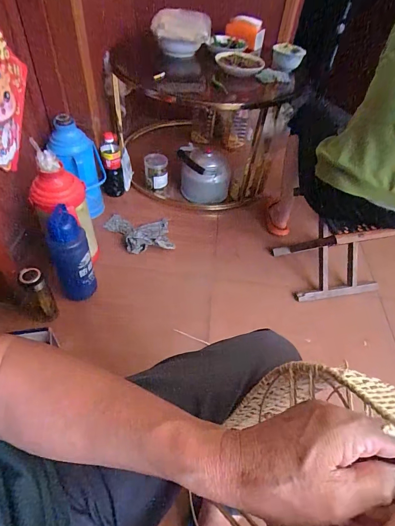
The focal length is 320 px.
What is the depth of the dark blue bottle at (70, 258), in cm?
93.7
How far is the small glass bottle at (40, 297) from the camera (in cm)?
92.4
